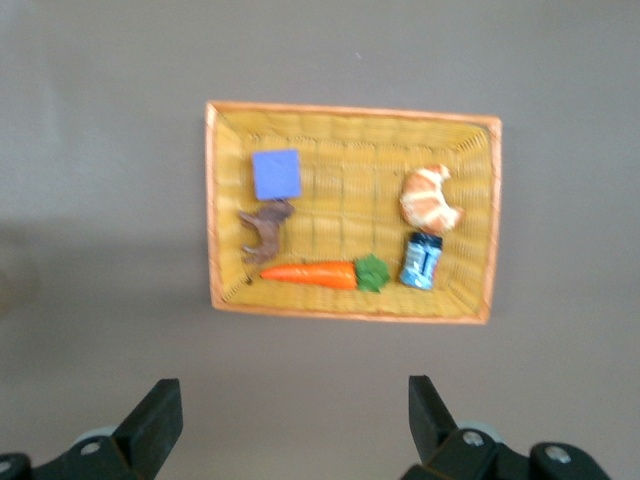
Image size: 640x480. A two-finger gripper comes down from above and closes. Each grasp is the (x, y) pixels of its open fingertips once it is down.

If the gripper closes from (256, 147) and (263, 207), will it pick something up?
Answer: Yes

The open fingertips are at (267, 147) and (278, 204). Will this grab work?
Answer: Yes

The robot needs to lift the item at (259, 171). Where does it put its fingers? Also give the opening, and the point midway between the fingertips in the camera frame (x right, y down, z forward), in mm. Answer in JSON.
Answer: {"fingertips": [[250, 178], [307, 173]], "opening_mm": 81, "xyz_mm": [-61, -92, 544]}

